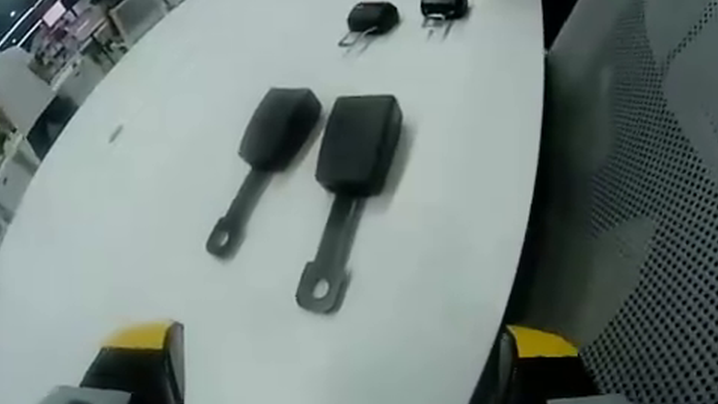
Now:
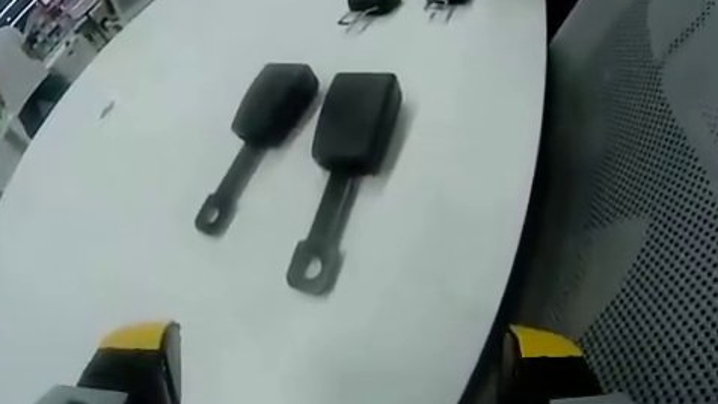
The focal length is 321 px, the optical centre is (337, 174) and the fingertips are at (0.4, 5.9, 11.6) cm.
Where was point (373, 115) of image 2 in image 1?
[374, 138]
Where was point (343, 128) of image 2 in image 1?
[345, 152]
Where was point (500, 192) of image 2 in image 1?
[500, 208]
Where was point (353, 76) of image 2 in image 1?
[354, 99]
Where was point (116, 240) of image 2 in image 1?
[129, 262]
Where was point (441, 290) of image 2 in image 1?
[444, 306]
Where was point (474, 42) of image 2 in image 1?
[471, 59]
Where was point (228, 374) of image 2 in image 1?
[239, 388]
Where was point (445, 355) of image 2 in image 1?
[449, 368]
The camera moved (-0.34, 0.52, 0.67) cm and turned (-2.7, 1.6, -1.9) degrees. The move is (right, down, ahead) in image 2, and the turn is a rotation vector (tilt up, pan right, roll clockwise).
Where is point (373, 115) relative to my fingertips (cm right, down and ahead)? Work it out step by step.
Match in image 1: (374, 138)
Lens distortion: small
With the camera's turn undone = (374, 138) rotated by (2.7, -1.6, 1.9) degrees = (367, 124)
Parallax in y = 124 - 115 = 9 px, too small to triangulate
Depth by eye ~ 20.9 cm
Right of the camera = (x - centre x) * depth / focal length = (373 - 337) * 20.9 / 321 = 2.3 cm
Down from the camera = (y - centre y) * depth / focal length = (115 - 174) * 20.9 / 321 = -3.8 cm
From the fingertips = (right, down, depth) - fingertips = (2.3, -3.8, 20.9) - (0.4, 5.9, 11.6) = (1.9, -9.7, 9.3) cm
If I closed now, would that point be between the fingertips? no
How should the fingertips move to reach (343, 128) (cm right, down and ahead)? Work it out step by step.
Match in image 1: (345, 152)
Lens distortion: small
With the camera's turn undone = (345, 152) rotated by (2.7, -1.6, 1.9) degrees = (337, 137)
Parallax in y = 137 - 128 = 9 px, too small to triangulate
Depth by eye ~ 21.1 cm
Right of the camera = (x - centre x) * depth / focal length = (343 - 337) * 21.1 / 321 = 0.4 cm
Down from the camera = (y - centre y) * depth / focal length = (128 - 174) * 21.1 / 321 = -3.0 cm
From the fingertips = (right, down, depth) - fingertips = (0.4, -3.0, 21.1) - (0.4, 5.9, 11.6) = (0.0, -8.9, 9.5) cm
If I closed now, would that point be between the fingertips? no
